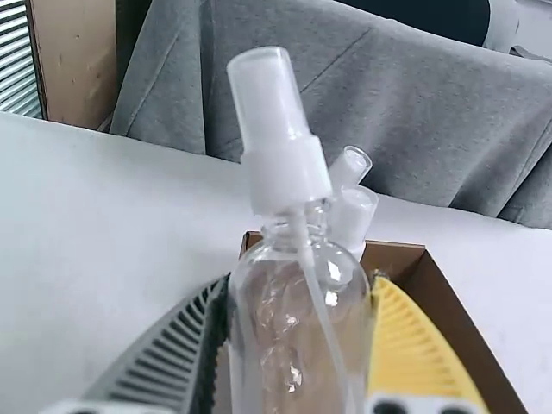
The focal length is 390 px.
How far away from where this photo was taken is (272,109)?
3.97 inches

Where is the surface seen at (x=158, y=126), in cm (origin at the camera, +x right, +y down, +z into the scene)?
(-14.5, -9.9, 47.4)

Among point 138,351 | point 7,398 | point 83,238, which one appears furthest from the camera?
point 83,238

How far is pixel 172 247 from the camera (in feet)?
1.147

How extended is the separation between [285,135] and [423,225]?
0.415 metres

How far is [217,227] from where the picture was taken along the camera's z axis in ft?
1.250

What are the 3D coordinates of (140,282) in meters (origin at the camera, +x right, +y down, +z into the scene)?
(-0.111, 0.060, 0.314)

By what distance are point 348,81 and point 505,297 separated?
0.279 meters

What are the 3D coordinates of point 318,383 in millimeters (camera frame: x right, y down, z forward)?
(11, 47, 105)

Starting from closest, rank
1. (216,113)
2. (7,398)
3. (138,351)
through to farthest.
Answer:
(138,351)
(7,398)
(216,113)

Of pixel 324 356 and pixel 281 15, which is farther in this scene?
pixel 281 15

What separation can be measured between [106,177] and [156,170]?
0.051 meters

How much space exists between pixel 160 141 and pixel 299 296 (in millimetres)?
429

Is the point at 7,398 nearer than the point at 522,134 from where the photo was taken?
Yes

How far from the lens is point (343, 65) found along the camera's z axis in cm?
40.8

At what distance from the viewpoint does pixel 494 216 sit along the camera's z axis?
52.6cm

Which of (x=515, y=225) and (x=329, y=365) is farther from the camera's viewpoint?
(x=515, y=225)

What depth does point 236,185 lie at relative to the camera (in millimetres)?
438

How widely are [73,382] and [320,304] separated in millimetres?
223

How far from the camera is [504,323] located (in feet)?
1.227

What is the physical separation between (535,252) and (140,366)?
51.7 centimetres

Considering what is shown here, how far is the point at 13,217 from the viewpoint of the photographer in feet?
1.124

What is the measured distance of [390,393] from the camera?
7.5 centimetres
